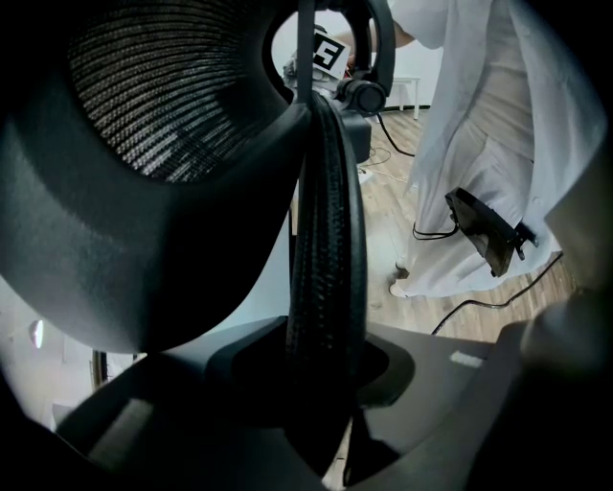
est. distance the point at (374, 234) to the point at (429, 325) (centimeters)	78.9
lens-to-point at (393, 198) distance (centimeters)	120.5
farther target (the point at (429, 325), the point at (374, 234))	point at (374, 234)
